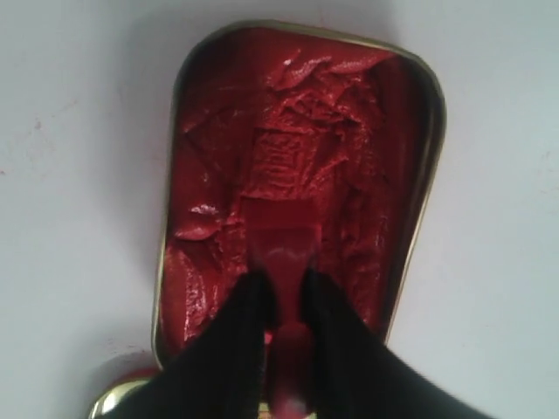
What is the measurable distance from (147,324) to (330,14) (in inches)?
5.08

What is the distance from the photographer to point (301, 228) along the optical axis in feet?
0.375

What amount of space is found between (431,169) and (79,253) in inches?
4.99

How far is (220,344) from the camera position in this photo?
0.081 meters

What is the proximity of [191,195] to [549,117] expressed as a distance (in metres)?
0.121

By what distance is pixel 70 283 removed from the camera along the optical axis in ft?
0.527

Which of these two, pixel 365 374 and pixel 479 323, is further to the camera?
pixel 479 323

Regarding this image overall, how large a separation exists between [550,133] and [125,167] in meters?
0.145

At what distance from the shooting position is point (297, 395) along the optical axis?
9.6 cm

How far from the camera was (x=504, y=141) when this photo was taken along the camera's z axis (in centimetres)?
14.7

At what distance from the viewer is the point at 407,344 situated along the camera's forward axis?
0.174m

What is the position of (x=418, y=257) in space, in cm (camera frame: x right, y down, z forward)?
(5.3, 2.5, 16.1)

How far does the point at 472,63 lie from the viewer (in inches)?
5.44

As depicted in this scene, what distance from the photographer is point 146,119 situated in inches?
5.60

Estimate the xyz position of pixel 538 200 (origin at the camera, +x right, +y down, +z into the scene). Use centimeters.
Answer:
(9.3, 0.4, 15.5)

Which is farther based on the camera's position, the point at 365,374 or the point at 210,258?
the point at 210,258

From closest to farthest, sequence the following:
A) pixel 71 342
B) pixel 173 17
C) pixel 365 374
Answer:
pixel 365 374, pixel 173 17, pixel 71 342

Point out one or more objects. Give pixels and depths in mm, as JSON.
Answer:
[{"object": "red stamp", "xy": [283, 240], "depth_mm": 112}]
